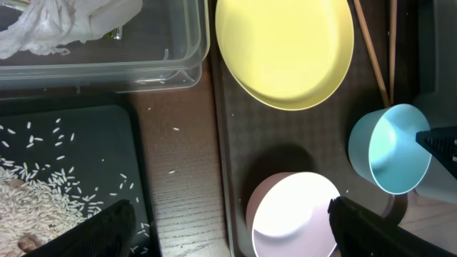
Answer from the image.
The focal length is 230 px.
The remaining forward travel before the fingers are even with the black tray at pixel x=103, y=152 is 124 millimetres.
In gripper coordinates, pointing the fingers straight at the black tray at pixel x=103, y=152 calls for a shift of 125 millimetres left and 50 millimetres down.
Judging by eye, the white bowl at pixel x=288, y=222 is 300 millimetres from the camera.
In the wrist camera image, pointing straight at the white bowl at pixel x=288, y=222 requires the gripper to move down.
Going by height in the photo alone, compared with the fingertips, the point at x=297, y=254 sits lower.
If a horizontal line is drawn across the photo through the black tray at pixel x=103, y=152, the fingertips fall below it.
